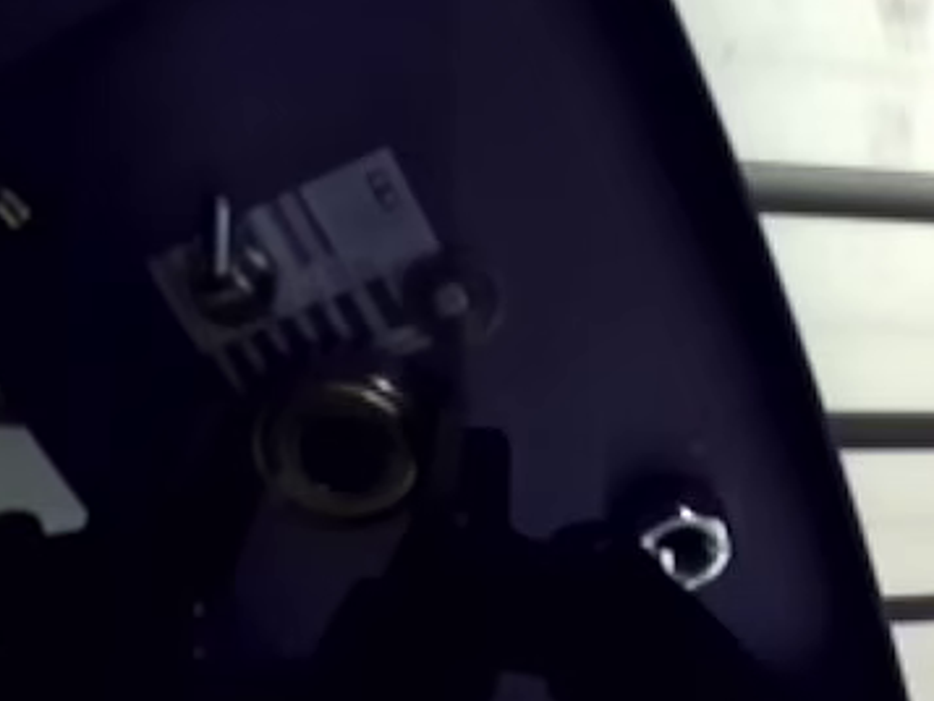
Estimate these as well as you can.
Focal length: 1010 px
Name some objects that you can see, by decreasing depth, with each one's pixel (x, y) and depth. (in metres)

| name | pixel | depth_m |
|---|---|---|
| small brass part | [336, 448] | 0.178 |
| metal bolt | [239, 278] | 0.168 |

